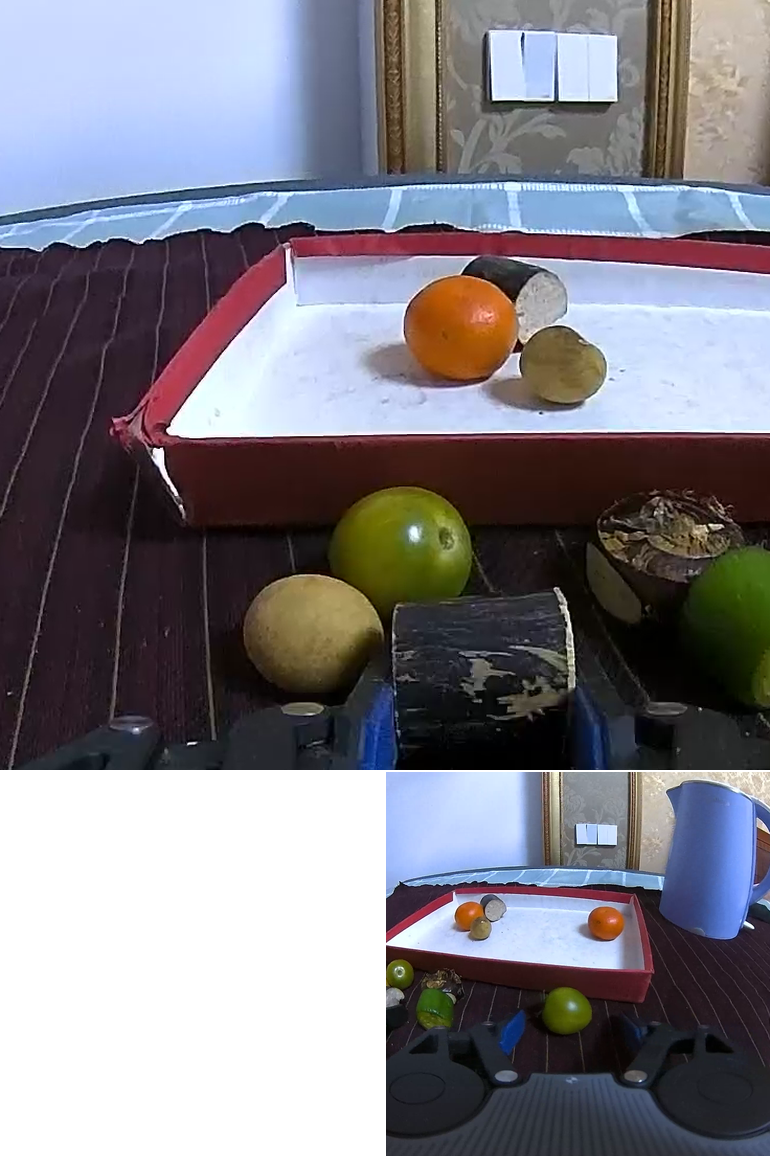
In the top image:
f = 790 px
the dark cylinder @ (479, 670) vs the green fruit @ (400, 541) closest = The dark cylinder.
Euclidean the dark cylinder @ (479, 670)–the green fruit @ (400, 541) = 2 in.
